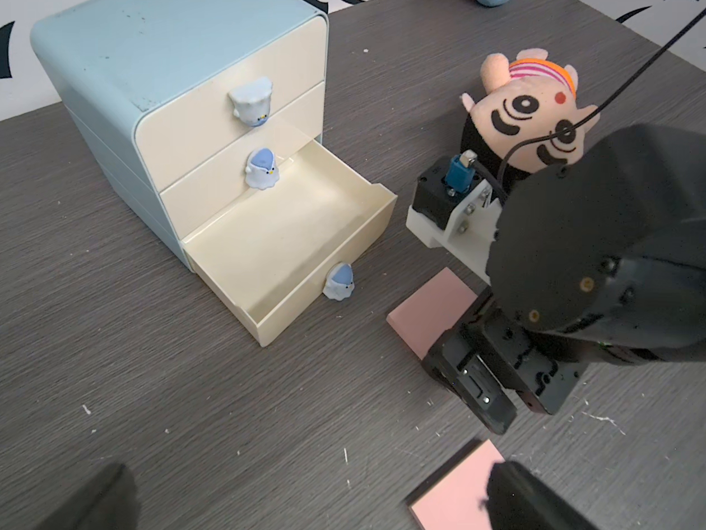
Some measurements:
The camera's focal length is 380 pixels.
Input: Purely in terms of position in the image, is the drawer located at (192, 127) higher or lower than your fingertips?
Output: In the image, the drawer located at (192, 127) appears higher than the fingertips.
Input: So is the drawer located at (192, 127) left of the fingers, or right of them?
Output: Looks like left.
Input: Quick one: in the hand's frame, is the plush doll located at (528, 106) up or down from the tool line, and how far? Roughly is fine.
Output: Move 6 cm up.
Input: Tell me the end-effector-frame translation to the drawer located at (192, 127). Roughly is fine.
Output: Move 7 cm to the left, 6 cm up and 19 cm forward.
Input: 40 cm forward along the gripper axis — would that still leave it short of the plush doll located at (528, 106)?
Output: no
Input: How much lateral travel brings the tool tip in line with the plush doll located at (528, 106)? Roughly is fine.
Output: Estimate: 21 cm to the right.
